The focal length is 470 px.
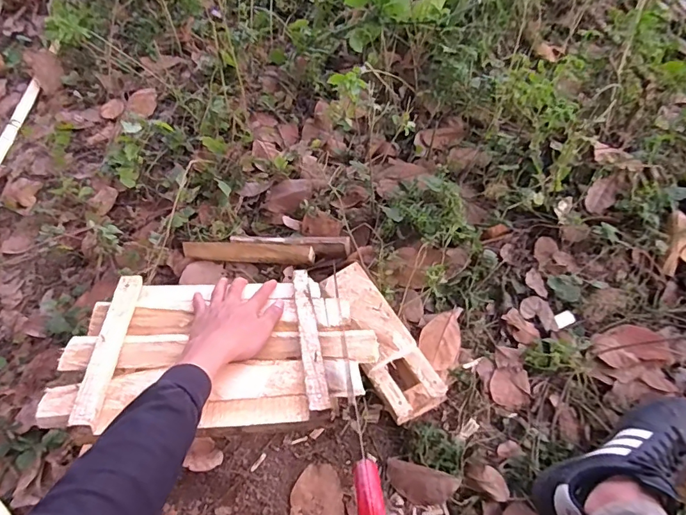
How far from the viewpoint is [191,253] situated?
0.924m

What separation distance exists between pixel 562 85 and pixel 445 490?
35.36 inches

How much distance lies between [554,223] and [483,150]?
207 millimetres

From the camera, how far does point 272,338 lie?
58.8 centimetres

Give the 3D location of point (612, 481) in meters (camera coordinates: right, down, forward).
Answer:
(0.346, 0.289, 0.627)

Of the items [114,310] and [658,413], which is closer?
[114,310]

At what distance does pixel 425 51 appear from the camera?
1.155 metres

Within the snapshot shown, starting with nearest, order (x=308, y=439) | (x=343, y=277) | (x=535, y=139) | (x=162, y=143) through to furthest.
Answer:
(x=308, y=439), (x=343, y=277), (x=535, y=139), (x=162, y=143)

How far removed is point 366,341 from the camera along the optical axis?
59.4cm

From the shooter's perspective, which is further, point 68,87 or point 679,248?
point 68,87

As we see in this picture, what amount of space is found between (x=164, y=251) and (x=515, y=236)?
2.280 feet

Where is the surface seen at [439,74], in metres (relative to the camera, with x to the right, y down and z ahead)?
(0.212, -0.406, 1.053)

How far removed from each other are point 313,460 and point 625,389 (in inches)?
19.96

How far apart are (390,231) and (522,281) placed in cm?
26.0

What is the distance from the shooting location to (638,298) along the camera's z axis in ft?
2.828

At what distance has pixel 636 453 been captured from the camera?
640mm

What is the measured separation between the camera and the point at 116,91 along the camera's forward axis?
120.9 cm

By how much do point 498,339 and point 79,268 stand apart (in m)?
0.823

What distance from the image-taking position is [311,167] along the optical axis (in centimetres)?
100.1

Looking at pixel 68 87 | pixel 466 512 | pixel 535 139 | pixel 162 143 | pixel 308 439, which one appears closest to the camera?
pixel 466 512

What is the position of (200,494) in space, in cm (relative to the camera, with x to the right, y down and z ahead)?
(-21.9, 36.4, 69.9)

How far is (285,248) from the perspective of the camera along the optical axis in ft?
2.896

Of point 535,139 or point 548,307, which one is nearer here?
point 548,307
